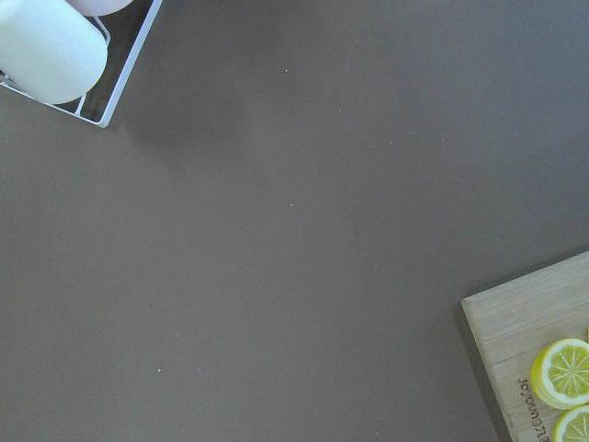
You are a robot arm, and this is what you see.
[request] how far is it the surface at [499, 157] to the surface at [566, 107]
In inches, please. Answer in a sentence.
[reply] Taking depth into account, the surface at [499, 157] and the surface at [566, 107] are 3.4 inches apart.
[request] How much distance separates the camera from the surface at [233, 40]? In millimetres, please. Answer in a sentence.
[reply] In this image, the depth of the surface at [233, 40] is roughly 428 millimetres.
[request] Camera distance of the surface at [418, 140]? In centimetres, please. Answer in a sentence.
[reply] Measured from the camera, the surface at [418, 140] is 42.7 centimetres away.
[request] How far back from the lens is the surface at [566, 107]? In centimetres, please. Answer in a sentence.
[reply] The z-distance from the camera to the surface at [566, 107] is 43.1 centimetres.
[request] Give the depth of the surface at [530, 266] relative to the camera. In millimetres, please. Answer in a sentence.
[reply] The surface at [530, 266] has a depth from the camera of 423 millimetres.
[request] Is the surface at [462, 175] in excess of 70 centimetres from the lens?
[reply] nope
